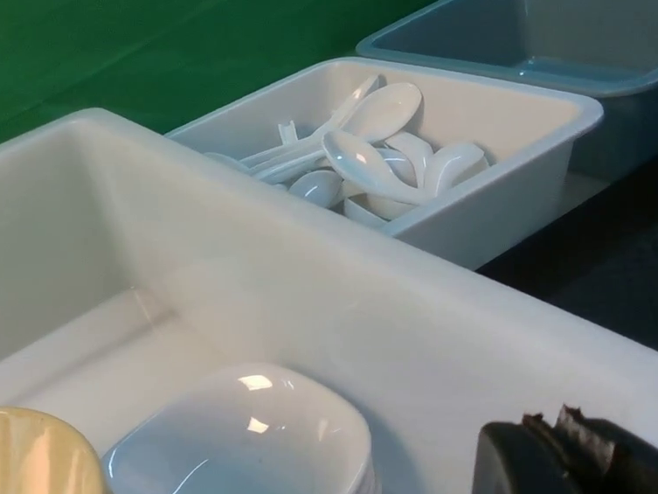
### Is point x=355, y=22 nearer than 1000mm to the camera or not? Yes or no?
yes

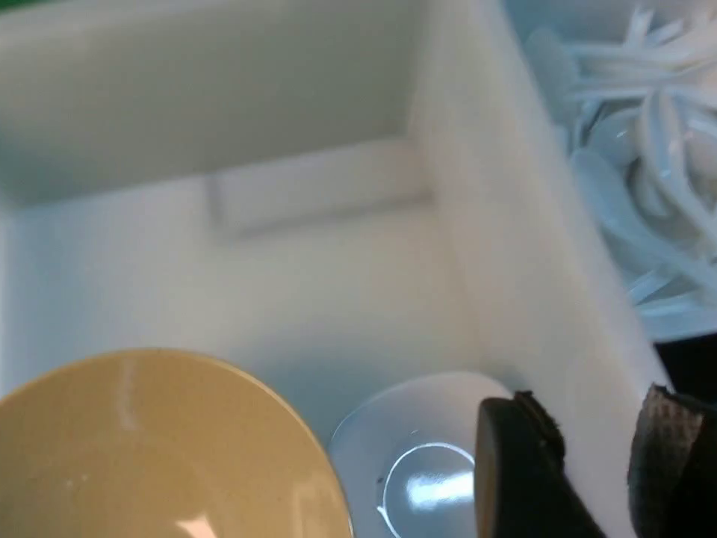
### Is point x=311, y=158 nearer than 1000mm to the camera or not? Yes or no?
yes

